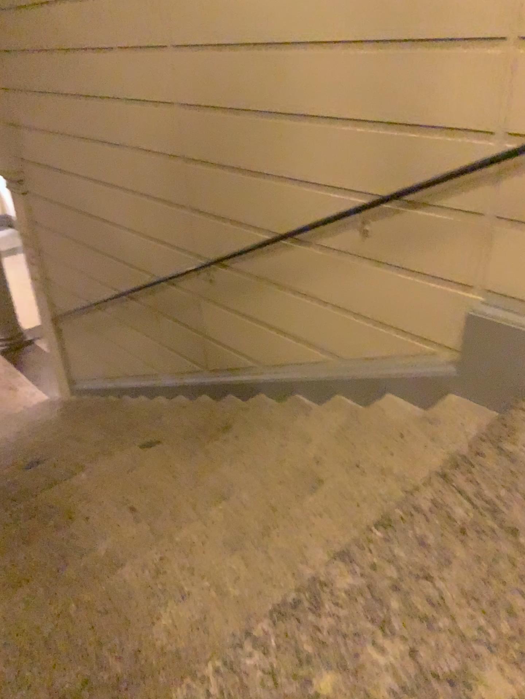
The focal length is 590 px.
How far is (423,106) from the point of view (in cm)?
226

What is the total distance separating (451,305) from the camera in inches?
98.6

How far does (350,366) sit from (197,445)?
948mm

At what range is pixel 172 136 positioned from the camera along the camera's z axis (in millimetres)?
3547

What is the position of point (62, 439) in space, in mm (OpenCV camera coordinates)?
(-1519, 749, 4480)

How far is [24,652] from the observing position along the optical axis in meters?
1.76

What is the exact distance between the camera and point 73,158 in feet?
14.9

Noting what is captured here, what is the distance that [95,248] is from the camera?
486cm

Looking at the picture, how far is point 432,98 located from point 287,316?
147 cm

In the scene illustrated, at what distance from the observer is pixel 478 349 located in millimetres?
2424

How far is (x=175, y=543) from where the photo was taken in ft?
7.02

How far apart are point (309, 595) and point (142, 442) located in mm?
2277

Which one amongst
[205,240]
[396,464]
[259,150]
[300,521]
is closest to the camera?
[300,521]

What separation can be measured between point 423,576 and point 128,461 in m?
2.12

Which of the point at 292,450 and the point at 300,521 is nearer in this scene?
the point at 300,521

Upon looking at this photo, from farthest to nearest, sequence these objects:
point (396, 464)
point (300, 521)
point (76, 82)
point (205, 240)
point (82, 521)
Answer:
point (76, 82) → point (205, 240) → point (82, 521) → point (396, 464) → point (300, 521)

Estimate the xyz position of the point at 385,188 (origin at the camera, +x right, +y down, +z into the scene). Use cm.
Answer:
(54, -67, 254)

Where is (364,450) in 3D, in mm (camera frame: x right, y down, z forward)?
(425, 452, 2430)

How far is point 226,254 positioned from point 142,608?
2.25 metres

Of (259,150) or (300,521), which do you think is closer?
(300,521)

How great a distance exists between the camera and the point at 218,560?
192cm

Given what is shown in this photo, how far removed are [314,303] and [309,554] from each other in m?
1.60

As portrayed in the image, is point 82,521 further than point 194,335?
No
